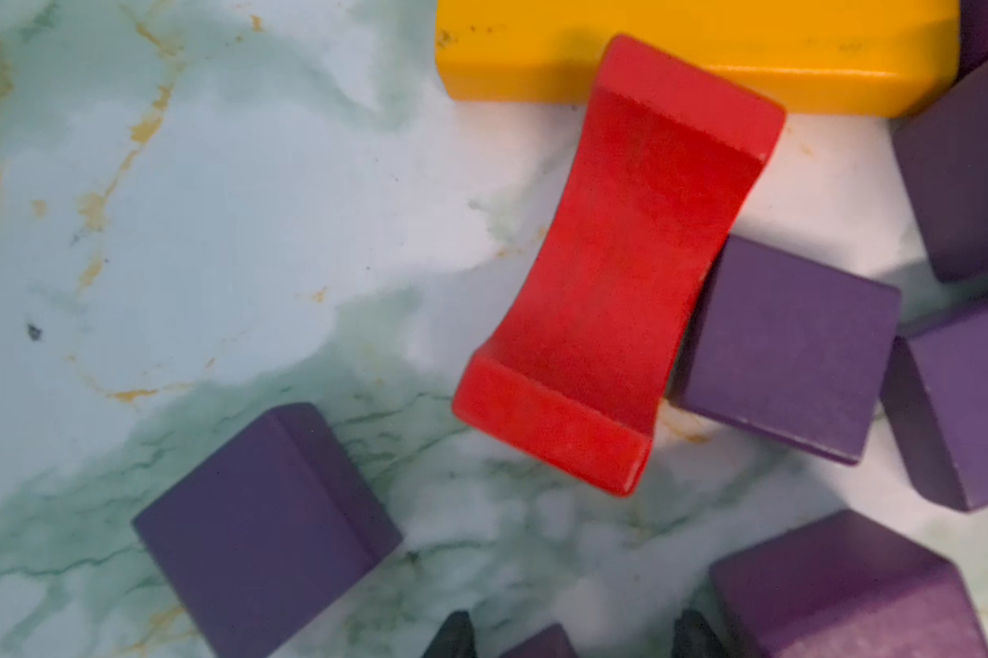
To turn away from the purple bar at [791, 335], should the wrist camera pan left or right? left
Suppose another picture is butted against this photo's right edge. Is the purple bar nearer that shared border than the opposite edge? yes
